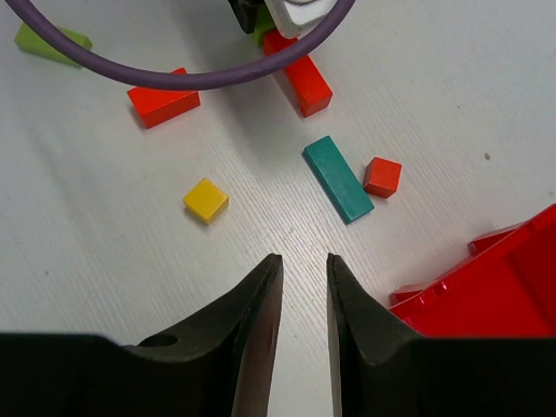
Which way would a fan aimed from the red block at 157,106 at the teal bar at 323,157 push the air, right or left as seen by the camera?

right

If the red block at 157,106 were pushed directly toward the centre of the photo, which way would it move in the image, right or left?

right

